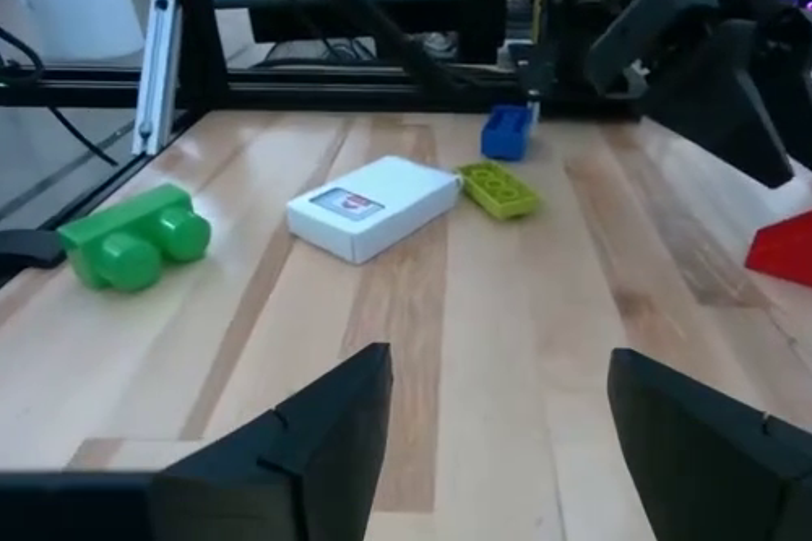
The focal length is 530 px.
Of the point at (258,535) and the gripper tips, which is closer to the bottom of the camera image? the point at (258,535)
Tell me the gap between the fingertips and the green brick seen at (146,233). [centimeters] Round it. 25
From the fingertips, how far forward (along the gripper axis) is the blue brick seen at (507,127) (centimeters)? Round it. 34
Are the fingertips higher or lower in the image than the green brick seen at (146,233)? lower
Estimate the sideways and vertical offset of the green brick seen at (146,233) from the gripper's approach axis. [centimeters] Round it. left 17; down 2
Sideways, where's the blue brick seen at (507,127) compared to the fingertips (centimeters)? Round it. right 3
